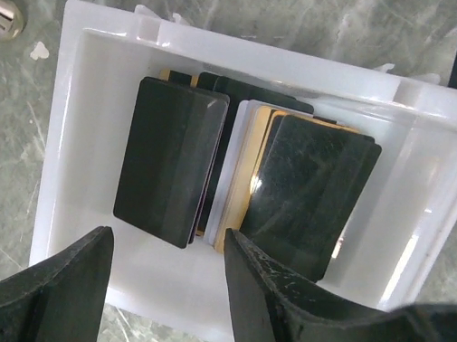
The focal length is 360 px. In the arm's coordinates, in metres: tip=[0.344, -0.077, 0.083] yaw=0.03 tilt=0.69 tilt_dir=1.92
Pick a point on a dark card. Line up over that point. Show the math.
Dark card: at (177, 119)
Spot straight below the gripper: (207, 211)
Error right in the image ≈ -0.014 m
Error up in the image ≈ 0.049 m
Image right, in the arm's axes = (cos(yaw), sin(yaw)) = (cos(0.03), sin(0.03)) = (1.000, 0.030)
Image up, in the arm's axes = (-sin(yaw), cos(yaw)) = (-0.030, 1.000)
Move = error right * image right + error up * image up = -0.014 * (1.000, 0.030) + 0.049 * (-0.030, 1.000) = (-0.015, 0.049) m
Goal = tip + move = (0.344, -0.077) + (-0.015, 0.049) = (0.329, -0.028) m
Distance to move = sqrt((-0.015)^2 + 0.049^2) = 0.051 m
Already lined up (within 0.02 m)? 0.051 >= 0.02, so no
